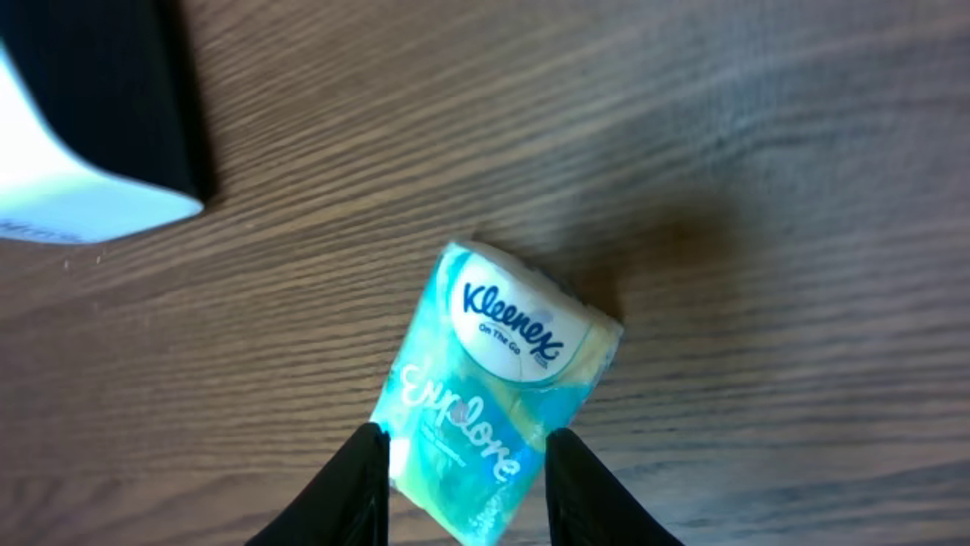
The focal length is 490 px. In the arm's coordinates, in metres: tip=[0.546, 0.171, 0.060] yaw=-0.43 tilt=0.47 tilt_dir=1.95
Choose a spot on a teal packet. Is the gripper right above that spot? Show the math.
Teal packet: pixel (503, 358)
Where the gripper would land: (521, 398)
Gap right in the image ~ -0.005 m
Gap up in the image ~ 0.010 m
Image right, in the arm's axes = (cos(yaw), sin(yaw)) = (cos(-0.43), sin(-0.43)) = (0.909, -0.417)
Image up, in the arm's axes = (-sin(yaw), cos(yaw)) = (0.417, 0.909)
Move = gap right * image right + gap up * image up = -0.005 * (0.909, -0.417) + 0.010 * (0.417, 0.909) = (0.000, 0.011) m
Target = tip + move = (0.546, 0.171) + (0.000, 0.011) = (0.546, 0.182) m
Distance to move = sqrt(0.000**2 + 0.011**2) = 0.011 m
Lined up (within 0.02 m)? 0.011 < 0.02, so yes
